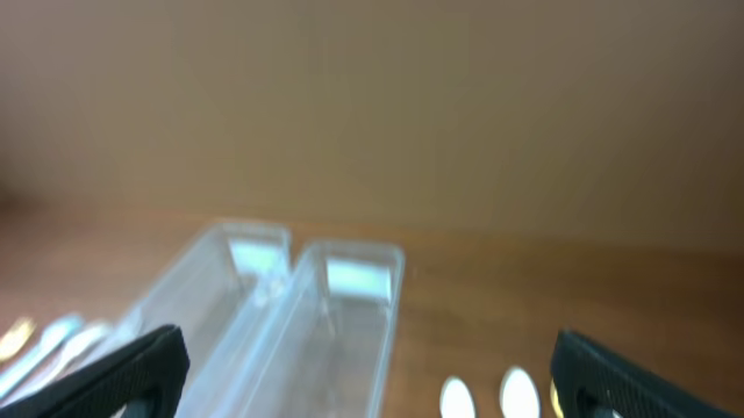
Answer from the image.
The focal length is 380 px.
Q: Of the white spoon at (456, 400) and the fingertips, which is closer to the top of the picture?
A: the fingertips
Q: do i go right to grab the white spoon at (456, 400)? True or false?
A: true
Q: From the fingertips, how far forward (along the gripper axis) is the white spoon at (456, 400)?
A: 21.0 centimeters
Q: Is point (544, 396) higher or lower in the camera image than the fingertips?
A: lower
